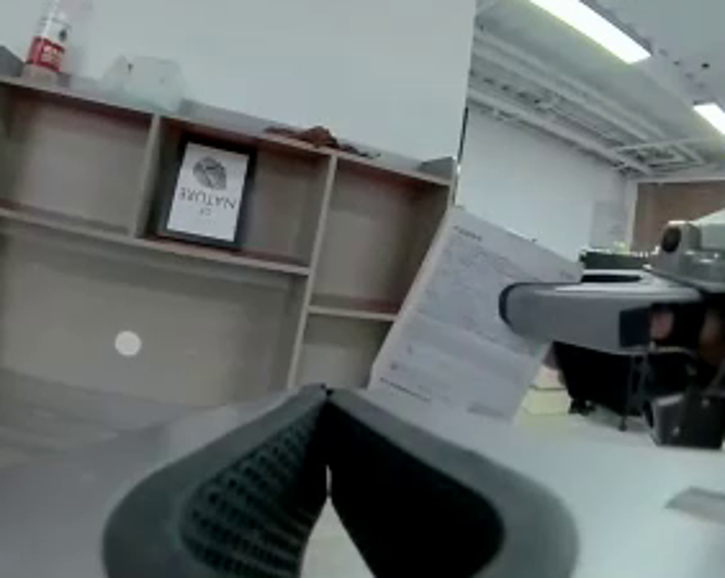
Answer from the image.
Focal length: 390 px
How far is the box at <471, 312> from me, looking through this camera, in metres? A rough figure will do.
0.22 m
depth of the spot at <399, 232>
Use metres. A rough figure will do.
0.87 m
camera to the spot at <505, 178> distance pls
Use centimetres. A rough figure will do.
398 cm
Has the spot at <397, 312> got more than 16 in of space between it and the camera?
Yes
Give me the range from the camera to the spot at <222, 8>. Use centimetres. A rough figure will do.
61 cm
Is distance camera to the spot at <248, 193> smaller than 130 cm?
Yes
